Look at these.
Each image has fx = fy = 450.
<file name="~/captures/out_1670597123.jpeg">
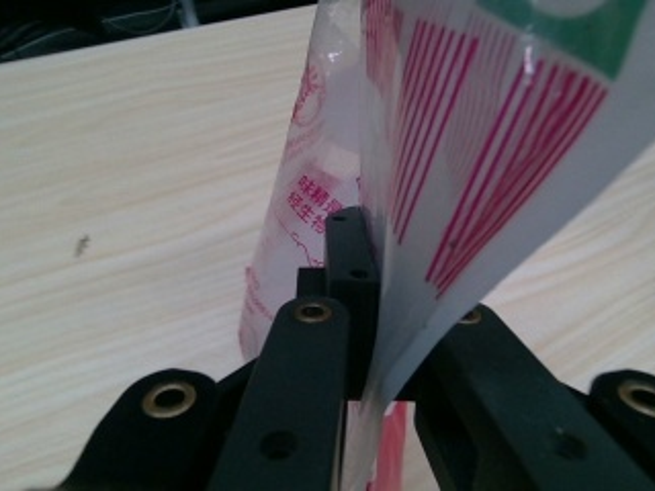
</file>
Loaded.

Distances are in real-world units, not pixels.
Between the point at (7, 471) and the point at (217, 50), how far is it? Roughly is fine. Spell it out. Thirty-three centimetres.
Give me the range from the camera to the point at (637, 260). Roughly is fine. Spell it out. Twenty-six centimetres.
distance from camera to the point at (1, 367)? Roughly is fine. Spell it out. Twenty-one centimetres.
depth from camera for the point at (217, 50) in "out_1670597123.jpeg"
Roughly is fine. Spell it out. Thirty-eight centimetres.
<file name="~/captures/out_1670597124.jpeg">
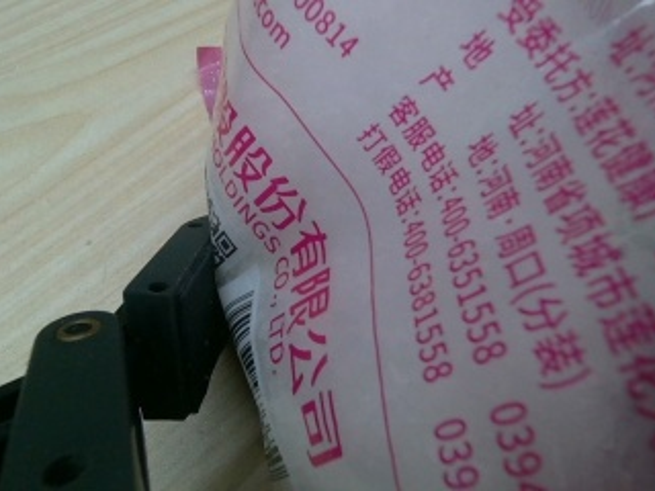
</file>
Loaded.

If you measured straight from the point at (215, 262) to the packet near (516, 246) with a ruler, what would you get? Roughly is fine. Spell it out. Six centimetres.
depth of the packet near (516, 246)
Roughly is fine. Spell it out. Five centimetres.
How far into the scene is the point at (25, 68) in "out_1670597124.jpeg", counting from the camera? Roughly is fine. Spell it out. Fifteen centimetres.
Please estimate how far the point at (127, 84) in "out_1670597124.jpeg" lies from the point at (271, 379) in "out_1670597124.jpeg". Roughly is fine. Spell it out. Eleven centimetres.
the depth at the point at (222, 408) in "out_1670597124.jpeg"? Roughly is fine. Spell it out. Ten centimetres.
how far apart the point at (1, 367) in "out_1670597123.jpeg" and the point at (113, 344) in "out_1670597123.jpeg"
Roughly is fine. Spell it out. Five centimetres.
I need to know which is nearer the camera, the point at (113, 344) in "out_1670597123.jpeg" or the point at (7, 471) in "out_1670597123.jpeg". The point at (7, 471) in "out_1670597123.jpeg".
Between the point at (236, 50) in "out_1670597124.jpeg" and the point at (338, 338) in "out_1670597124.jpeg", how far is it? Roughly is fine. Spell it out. Five centimetres.
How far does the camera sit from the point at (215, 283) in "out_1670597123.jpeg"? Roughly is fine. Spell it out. Twenty-four centimetres.
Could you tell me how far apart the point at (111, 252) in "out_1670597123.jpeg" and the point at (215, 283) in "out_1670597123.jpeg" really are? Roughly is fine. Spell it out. Seven centimetres.
